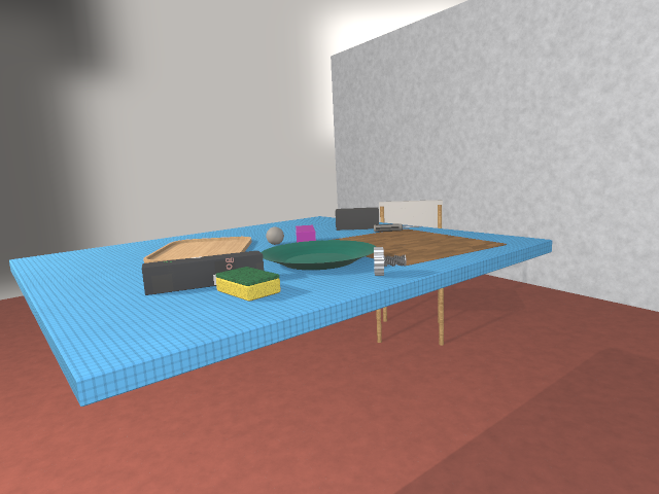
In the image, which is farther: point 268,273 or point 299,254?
point 299,254

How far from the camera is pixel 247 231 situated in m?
1.351

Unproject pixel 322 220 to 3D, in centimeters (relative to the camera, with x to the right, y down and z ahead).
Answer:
(-2.2, -8.7, 150.1)

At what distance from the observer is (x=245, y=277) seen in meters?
0.672

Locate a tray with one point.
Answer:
[199,248]

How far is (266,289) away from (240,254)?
0.122 m

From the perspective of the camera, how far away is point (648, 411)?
6.479 ft

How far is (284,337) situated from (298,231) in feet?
1.642

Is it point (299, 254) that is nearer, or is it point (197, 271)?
point (197, 271)

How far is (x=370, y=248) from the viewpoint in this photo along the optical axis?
89.2cm

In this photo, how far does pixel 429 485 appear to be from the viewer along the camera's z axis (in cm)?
159.6

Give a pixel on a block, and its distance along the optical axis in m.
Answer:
(356, 218), 1.265 m

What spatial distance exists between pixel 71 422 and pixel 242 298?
1.958m

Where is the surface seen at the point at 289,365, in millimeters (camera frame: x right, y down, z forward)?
(-226, 679, 2594)

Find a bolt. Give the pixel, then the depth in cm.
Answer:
(383, 260), 73.1 cm

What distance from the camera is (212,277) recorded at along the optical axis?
0.738 m

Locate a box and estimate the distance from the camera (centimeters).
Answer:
(195, 271), 72.6 centimeters

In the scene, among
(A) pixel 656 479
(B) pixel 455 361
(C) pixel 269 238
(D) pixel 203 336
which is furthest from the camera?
(B) pixel 455 361

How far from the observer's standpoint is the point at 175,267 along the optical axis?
715 mm

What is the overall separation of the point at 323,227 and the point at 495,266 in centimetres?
58.8

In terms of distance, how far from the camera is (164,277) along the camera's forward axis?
28.01 inches
